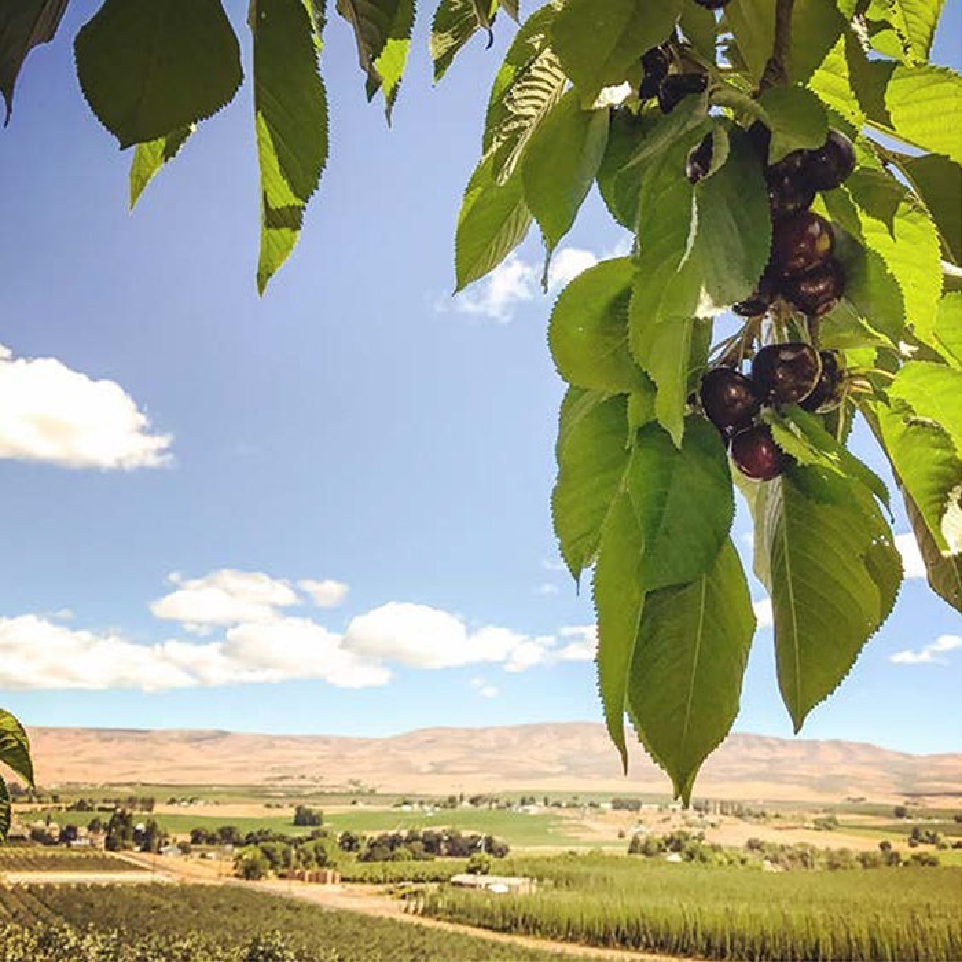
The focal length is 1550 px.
Depth to the green leaf near x=619, y=612, please.
54.8 cm
If I'm looking through this camera, how far away is the point at x=276, y=175?
61.7 cm
Determine whether the cluster of cherries near x=800, y=227 is positioned at a distance of less than 130 cm from the camera. Yes or no?
yes
Work out how far the green leaf near x=619, y=612 is from the dark red cherry near x=800, y=243.
15.5 cm
What's the distance from my viewpoint to the dark red cherry near x=800, y=243?
57.8 cm
How much distance separates the camera from the point at x=712, y=396?
59.5 cm
Tell me how far into the scene the point at x=582, y=524 sits, measured from the camera.
58.2 cm
